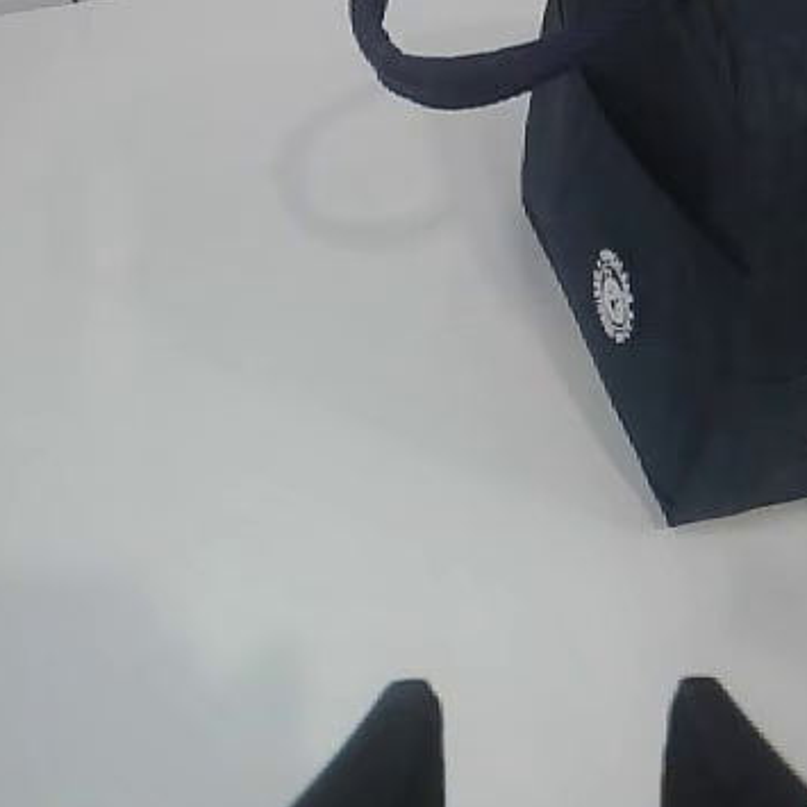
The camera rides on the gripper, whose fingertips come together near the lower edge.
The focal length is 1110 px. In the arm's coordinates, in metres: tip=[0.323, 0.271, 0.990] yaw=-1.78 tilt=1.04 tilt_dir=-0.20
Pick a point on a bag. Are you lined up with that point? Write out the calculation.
Bag: pixel (783, 230)
Where the gripper would land if lowered vertically: below the picture
Error right in the picture ≈ 0.063 m
Error up in the picture ≈ 0.198 m
Picture right, in the arm's axes = (cos(yaw), sin(yaw)) = (cos(-1.78), sin(-1.78)) = (-0.208, -0.978)
Picture up, in the arm's axes = (-sin(yaw), cos(yaw)) = (0.978, -0.208)
Move = error right × picture right + error up × picture up = 0.063 × (-0.208, -0.978) + 0.198 × (0.978, -0.208) = (0.181, -0.103) m
New position = tip + move = (0.323, 0.271) + (0.181, -0.103) = (0.504, 0.168) m
Length of the move = √(0.181² + (-0.103)²) = 0.208 m
Lined up (within 0.02 m)? 0.208 ≥ 0.02, so no
